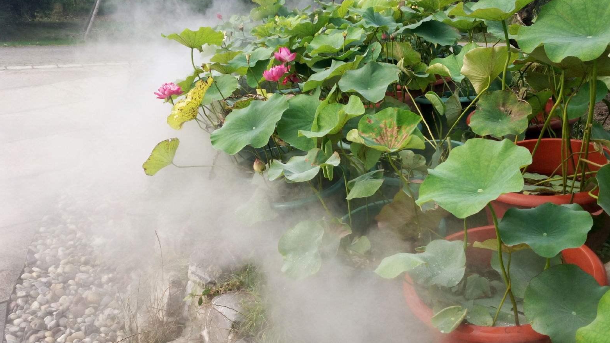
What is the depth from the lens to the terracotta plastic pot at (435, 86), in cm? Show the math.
Edges: (386, 95), (452, 82)
True size parallel to the image plane ≈ 24.6 cm
Apparent size = √((452 - 386)² + (95 - 82)²) = 67 px
Focal length ≈ 480 px
Distance = focal length × true size / apparent size = 480 × 24.6 / 67 = 176.2 cm
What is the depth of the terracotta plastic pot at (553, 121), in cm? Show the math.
Edges: (554, 103), (525, 137)
True size parallel to the image plane ≈ 14.3 cm
Apparent size = √((554 - 525)² + (137 - 103)²) = 45 px
Distance = focal length × true size / apparent size = 480 × 14.3 / 45 = 152.5 cm
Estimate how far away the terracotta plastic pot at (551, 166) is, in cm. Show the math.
Edges: (492, 206), (600, 207)
True size parallel to the image plane ≈ 24.8 cm
Apparent size = √((600 - 492)² + (207 - 206)²) = 108 px
Distance = focal length × true size / apparent size = 480 × 24.8 / 108 = 110.2 cm
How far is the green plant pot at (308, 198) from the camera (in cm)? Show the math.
Edges: (275, 209), (344, 181)
True size parallel to the image plane ≈ 18.8 cm
Apparent size = √((344 - 275)² + (209 - 181)²) = 74 px
Distance = focal length × true size / apparent size = 480 × 18.8 / 74 = 121.9 cm
